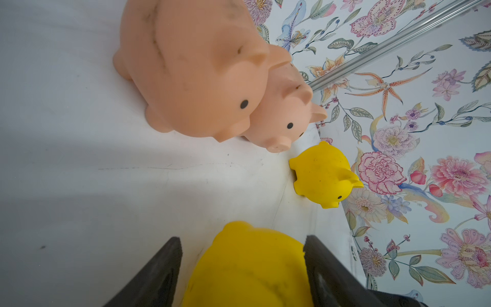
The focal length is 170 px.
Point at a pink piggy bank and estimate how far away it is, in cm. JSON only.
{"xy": [283, 114], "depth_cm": 19.1}
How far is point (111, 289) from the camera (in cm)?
9.7
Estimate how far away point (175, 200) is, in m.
0.143
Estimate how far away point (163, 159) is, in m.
0.146
